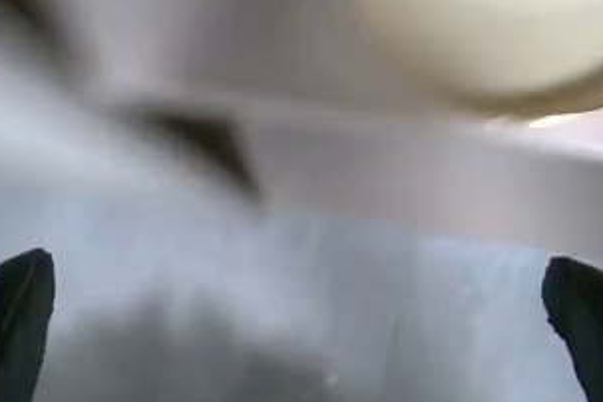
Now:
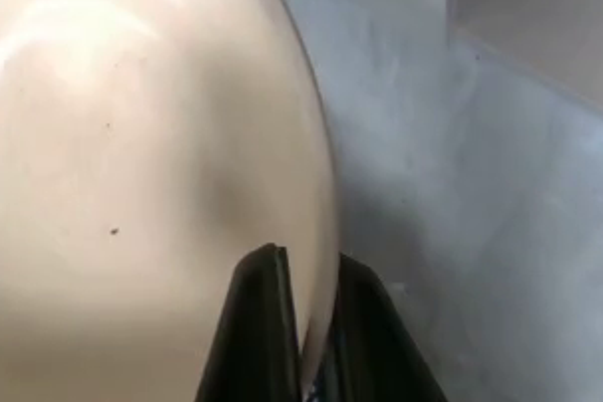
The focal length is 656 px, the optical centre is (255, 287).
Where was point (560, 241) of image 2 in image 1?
[449, 346]
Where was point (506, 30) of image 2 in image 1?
[303, 201]
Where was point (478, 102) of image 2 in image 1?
[327, 252]
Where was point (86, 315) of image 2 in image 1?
out of view
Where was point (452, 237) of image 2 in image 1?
[355, 377]
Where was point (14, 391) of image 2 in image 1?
out of view
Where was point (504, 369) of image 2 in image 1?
out of view
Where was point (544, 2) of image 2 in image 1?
[323, 170]
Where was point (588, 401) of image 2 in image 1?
out of view
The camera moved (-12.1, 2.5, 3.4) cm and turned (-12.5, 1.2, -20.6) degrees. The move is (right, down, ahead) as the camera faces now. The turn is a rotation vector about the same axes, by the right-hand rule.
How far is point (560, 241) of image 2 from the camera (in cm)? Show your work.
In image 1: (449, 346)
Lens distortion: small
With the camera's turn undone = (449, 346) rotated by (12.5, -1.2, 20.6) degrees = (426, 267)
Disparity in x = 426 - 560 = -134 px
Pixels from centre = 426 - 255 = 171 px
Depth = (focal length * move right - pixels from centre * move ahead) / disparity = (656 * (-12.1) - 171 * 3.4) / (-134) = (-7937.6 - 581.4) / (-134) = -8519 / (-134) = 63.6 cm
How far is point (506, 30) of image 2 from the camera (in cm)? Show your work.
In image 1: (303, 201)
Lens distortion: small
With the camera's turn undone = (303, 201) rotated by (12.5, -1.2, 20.6) degrees = (346, 74)
Disparity in x = 346 - 506 = -160 px
Pixels from centre = 346 - 255 = 91 px
Depth = (focal length * move right - pixels from centre * move ahead) / disparity = (656 * (-12.1) - 91 * 3.4) / (-160) = (-7937.6 - 309.4) / (-160) = -8247 / (-160) = 51.5 cm
